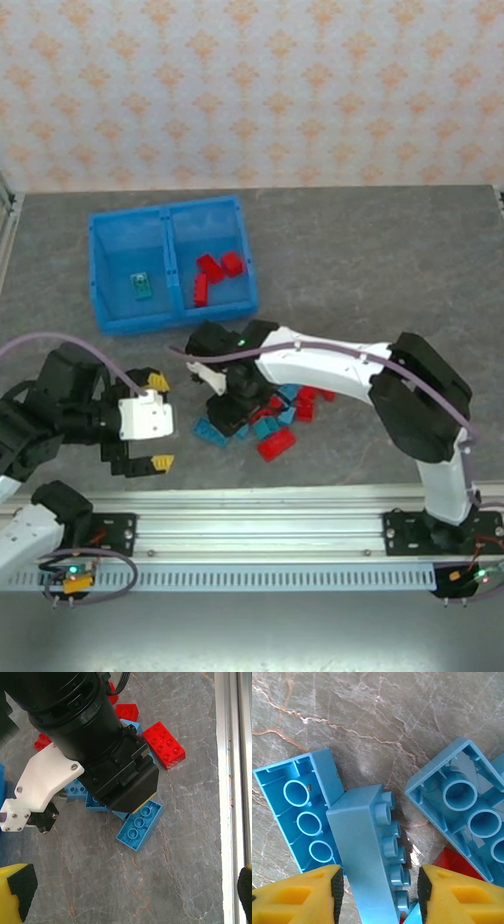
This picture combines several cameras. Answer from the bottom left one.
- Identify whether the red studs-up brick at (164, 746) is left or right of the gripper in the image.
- right
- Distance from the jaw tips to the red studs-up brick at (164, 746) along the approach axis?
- 9 in
